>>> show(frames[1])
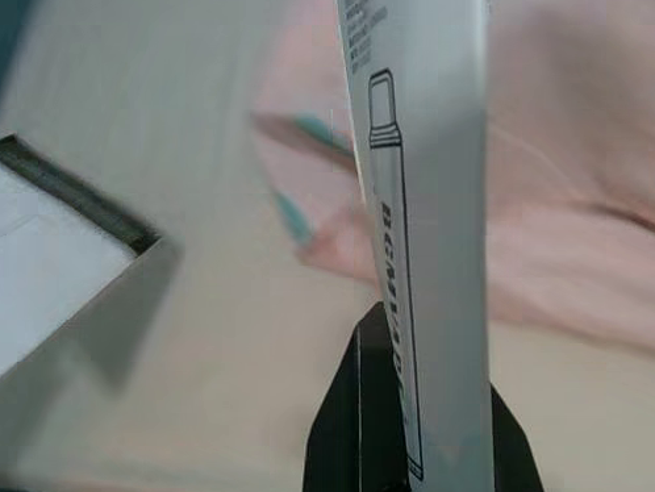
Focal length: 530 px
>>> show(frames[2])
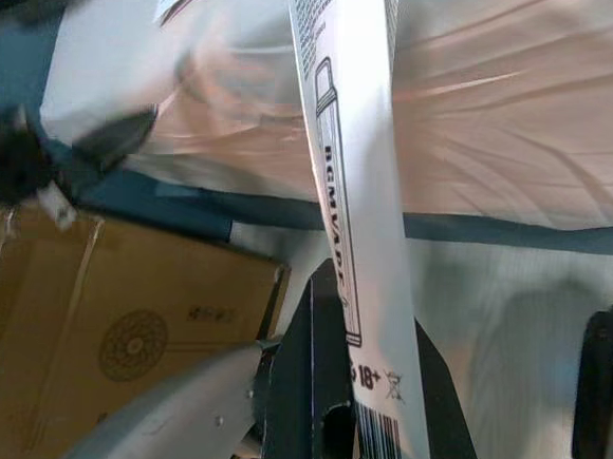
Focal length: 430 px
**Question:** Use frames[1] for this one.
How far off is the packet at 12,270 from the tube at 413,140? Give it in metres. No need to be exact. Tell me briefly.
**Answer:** Straight line: 0.26 m.

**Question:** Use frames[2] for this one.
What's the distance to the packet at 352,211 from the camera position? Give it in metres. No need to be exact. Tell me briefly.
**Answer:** Maybe 0.06 m.

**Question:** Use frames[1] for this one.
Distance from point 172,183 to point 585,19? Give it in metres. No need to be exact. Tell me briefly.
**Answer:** Around 0.36 m.

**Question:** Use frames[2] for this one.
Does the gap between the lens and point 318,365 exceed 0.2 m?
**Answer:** No

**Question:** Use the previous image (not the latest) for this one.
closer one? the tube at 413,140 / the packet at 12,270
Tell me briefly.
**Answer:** The nearer one is the tube.

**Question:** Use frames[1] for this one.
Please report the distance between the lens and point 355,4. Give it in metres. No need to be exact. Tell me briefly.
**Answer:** 0.07 m, roughly.

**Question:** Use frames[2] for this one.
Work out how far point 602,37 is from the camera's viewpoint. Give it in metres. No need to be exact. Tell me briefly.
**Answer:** Point 602,37 sits about 0.16 m away.

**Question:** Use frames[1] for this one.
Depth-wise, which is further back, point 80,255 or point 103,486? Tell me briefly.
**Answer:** That's point 103,486.

